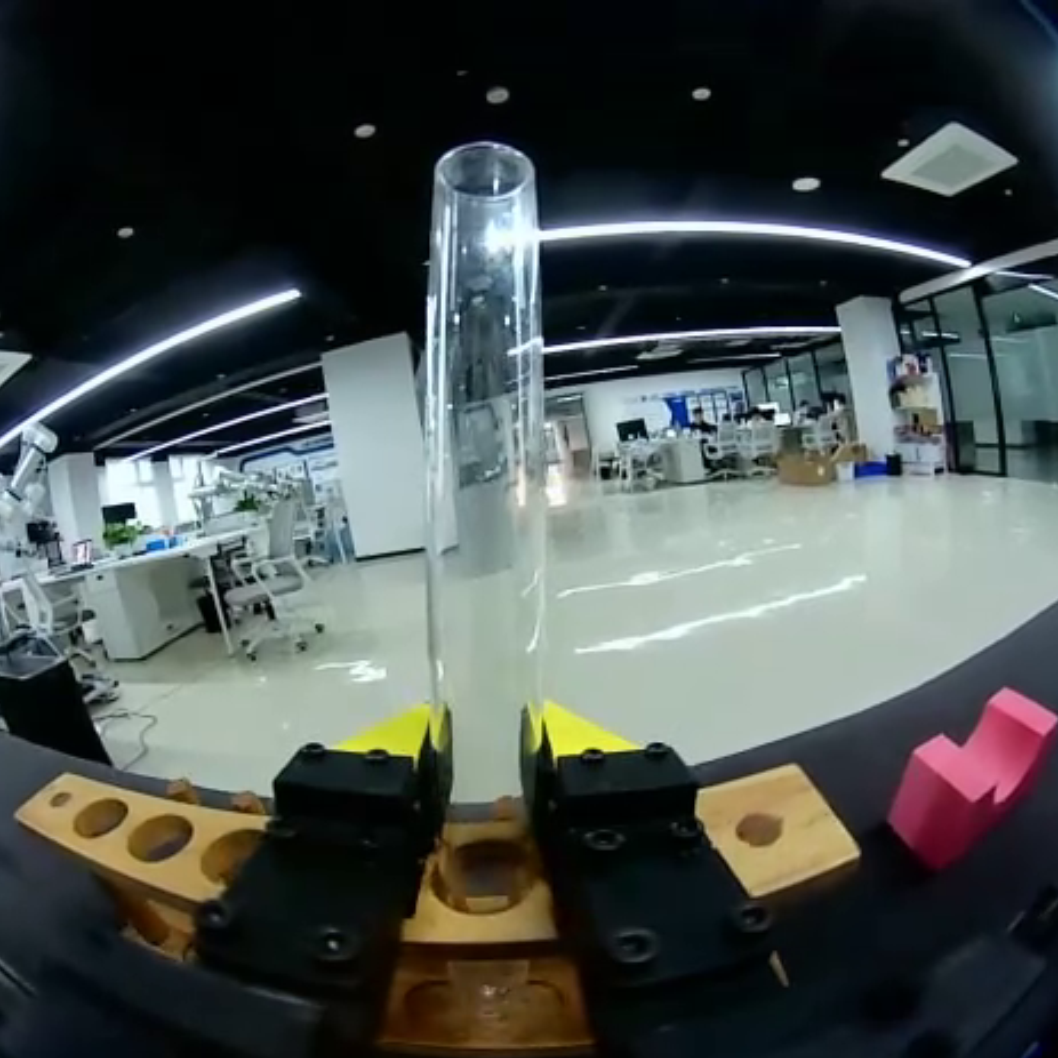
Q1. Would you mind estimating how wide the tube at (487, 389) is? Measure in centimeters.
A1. 2.0 centimeters.

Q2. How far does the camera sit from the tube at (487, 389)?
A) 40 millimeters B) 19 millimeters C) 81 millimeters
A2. C

